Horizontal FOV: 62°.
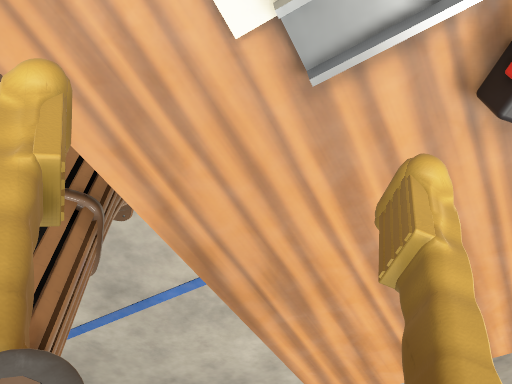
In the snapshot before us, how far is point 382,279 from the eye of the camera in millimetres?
118

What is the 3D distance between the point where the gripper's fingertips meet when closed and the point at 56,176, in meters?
0.058

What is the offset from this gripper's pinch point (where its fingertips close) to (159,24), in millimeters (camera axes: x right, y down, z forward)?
(-75, -123, 212)

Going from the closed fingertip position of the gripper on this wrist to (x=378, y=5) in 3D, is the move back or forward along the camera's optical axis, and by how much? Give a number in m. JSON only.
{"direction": "forward", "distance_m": 0.200}

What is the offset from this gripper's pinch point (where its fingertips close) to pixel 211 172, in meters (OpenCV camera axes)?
(-0.042, -0.006, 0.306)

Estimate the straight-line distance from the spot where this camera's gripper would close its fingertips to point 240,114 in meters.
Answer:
0.272

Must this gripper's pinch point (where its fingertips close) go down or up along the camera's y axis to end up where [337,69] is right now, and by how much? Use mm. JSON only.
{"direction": "up", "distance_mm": 86}

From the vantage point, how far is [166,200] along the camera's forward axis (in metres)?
0.462

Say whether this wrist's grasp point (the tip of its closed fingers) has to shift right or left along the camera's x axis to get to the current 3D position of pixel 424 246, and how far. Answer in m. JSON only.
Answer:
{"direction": "right", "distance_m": 0.048}

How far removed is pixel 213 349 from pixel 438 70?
1913 mm

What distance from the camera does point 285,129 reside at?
411 millimetres

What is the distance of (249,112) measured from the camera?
0.399m

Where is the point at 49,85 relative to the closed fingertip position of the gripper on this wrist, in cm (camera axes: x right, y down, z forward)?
(-4.8, -1.3, -2.8)

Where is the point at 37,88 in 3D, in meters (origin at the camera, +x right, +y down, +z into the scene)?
(-0.054, -0.026, 0.105)

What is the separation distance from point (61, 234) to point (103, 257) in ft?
3.254

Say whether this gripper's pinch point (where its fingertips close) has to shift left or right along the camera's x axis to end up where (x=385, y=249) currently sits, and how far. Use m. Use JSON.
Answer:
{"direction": "right", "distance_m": 0.043}

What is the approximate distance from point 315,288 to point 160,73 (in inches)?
13.44

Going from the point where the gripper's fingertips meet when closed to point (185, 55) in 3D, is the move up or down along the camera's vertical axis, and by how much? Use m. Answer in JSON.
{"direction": "up", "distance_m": 0.103}

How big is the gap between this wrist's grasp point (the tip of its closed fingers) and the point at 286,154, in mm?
297

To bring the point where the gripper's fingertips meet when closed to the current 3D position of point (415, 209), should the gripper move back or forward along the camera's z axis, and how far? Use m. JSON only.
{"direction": "back", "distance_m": 0.020}
